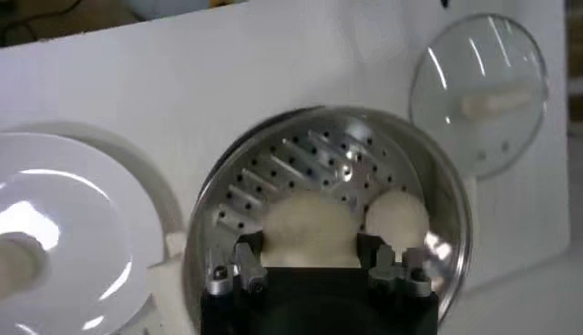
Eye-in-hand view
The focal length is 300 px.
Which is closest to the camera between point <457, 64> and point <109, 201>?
point <109, 201>

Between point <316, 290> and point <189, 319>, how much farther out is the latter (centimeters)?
12.0

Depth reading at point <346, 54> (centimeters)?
48.6

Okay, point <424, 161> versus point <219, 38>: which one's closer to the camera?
point <424, 161>

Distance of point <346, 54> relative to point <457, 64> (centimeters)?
20.7

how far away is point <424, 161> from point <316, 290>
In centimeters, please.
24.2

